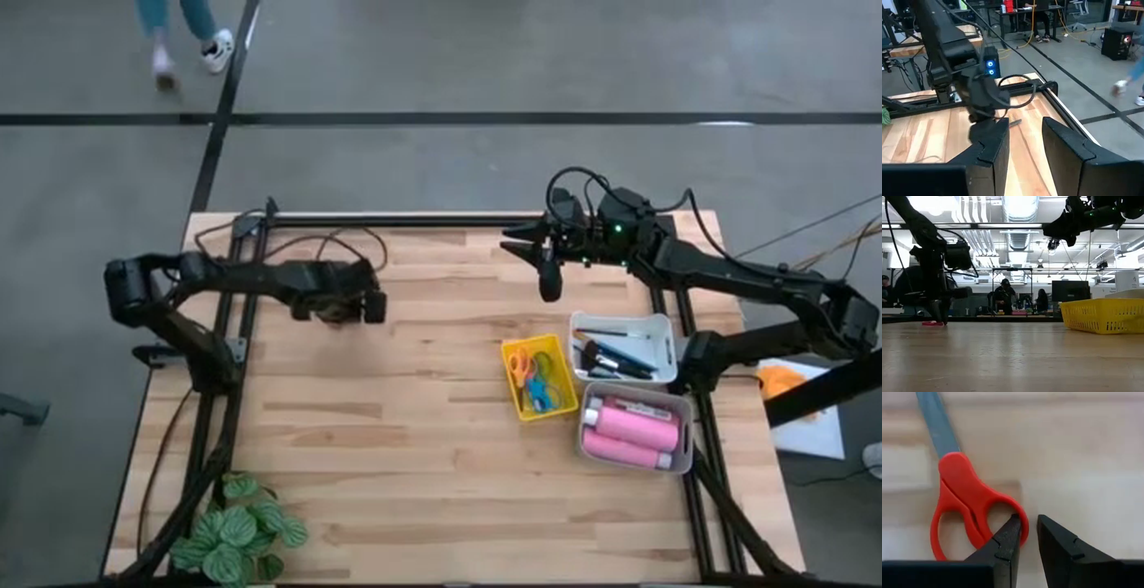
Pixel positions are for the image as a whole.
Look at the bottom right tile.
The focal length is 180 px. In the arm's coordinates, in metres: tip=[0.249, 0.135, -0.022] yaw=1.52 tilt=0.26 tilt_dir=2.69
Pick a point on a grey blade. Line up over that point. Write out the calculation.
Grey blade: at (942, 431)
Going straight down, the gripper lands at: (1029, 522)
Gap right in the image ≈ -0.050 m
Gap up in the image ≈ 0.055 m
Image right, in the arm's axes = (cos(yaw), sin(yaw)) = (cos(1.52), sin(1.52)) = (0.051, 0.999)
Image up, in the arm's axes = (-sin(yaw), cos(yaw)) = (-0.999, 0.051)
Move = gap right × image right + gap up × image up = -0.050 × (0.051, 0.999) + 0.055 × (-0.999, 0.051) = (-0.057, -0.047) m
Target = tip + move = (0.249, 0.135) + (-0.057, -0.047) = (0.192, 0.088) m
Distance to move = √((-0.057)² + (-0.047)²) = 0.074 m
Lined up before the move (within 0.02 m)? 0.074 ≥ 0.02, so no
